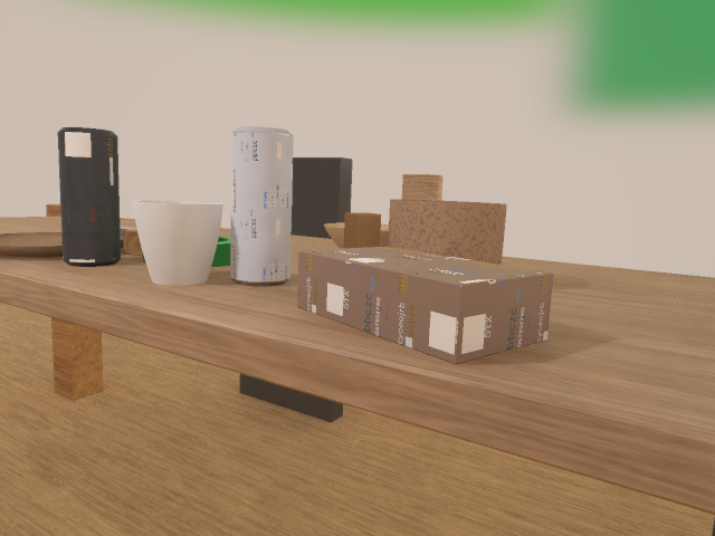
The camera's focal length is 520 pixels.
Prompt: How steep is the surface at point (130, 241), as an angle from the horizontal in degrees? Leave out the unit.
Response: 90

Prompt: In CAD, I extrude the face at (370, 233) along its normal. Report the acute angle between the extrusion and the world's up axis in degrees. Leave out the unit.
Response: 90

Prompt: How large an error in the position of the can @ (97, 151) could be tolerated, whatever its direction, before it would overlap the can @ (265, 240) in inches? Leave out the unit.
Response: 5.7

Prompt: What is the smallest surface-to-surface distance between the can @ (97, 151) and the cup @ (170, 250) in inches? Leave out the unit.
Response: 3.0

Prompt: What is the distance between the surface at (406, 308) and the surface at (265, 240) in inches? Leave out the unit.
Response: 7.5

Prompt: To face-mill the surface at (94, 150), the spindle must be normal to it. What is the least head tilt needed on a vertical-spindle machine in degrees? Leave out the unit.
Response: 90

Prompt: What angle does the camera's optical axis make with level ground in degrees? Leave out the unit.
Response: 8

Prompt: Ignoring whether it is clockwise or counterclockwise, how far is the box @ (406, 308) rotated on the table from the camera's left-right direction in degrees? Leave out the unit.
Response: 51

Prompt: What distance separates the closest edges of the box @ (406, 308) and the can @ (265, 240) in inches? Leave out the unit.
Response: 3.0

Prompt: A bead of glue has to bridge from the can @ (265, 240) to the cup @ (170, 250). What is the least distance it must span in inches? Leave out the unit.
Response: 0.3

